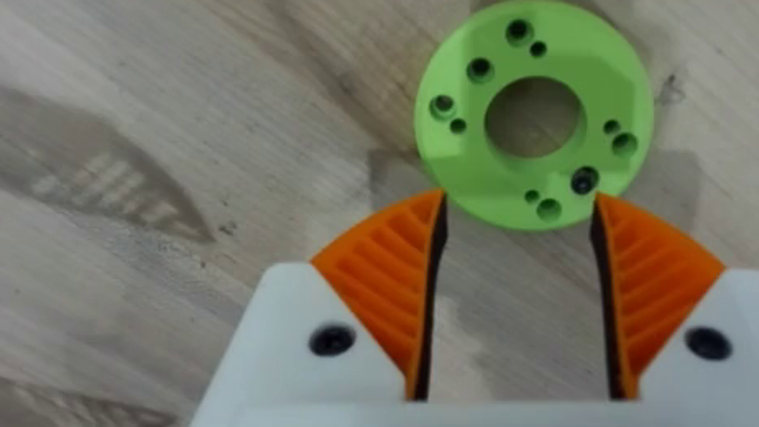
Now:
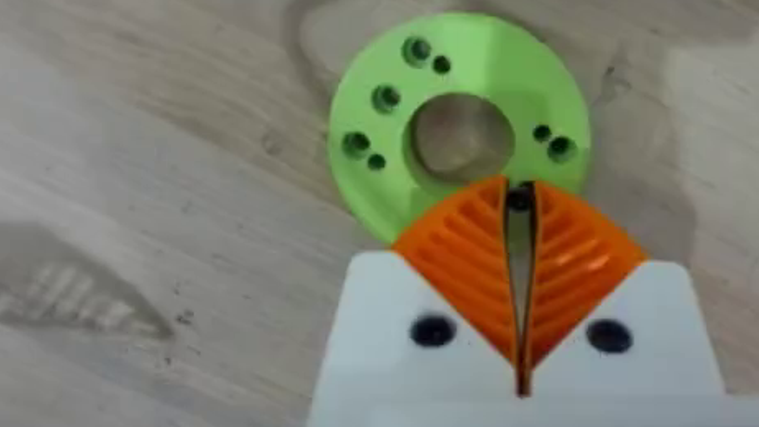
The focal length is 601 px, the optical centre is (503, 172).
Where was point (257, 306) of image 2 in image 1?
[300, 228]
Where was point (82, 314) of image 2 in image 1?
[127, 208]
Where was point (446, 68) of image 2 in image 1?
[541, 53]
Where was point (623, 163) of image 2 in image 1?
[661, 161]
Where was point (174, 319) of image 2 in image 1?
[218, 228]
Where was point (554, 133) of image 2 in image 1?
[622, 129]
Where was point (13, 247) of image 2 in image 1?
[69, 132]
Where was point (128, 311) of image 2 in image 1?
[174, 212]
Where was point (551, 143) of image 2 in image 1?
[616, 137]
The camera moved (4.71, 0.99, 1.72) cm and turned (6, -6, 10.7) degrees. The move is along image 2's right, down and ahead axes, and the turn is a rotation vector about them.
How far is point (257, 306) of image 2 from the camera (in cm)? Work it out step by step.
Same point in image 1: (300, 228)
Lens distortion: small
With the camera's turn undone = (300, 228) rotated by (-6, 6, -10.7) degrees = (384, 320)
Parallax in x = 384 - 257 = 127 px
Pixels from centre = 384 - 503 = -119 px
Depth = (focal length × move right - pixels from centre × move ahead) / parallax = (601 × 4.71 - (-119) × 1.72) / 127 = (2830.71 - (-204.68)) / 127 = 3035.39 / 127 = 23.9 cm
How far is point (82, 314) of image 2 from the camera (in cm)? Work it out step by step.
Same point in image 1: (127, 208)
Lens distortion: small
With the camera's turn undone = (127, 208) rotated by (-6, 6, -10.7) degrees = (222, 329)
Parallax in x = 222 - 82 = 140 px
Pixels from centre = 222 - 503 = -281 px
Depth = (focal length × move right - pixels from centre × move ahead) / parallax = (601 × 4.71 - (-281) × 1.72) / 140 = (2830.71 - (-483.32)) / 140 = 3314.03 / 140 = 23.7 cm
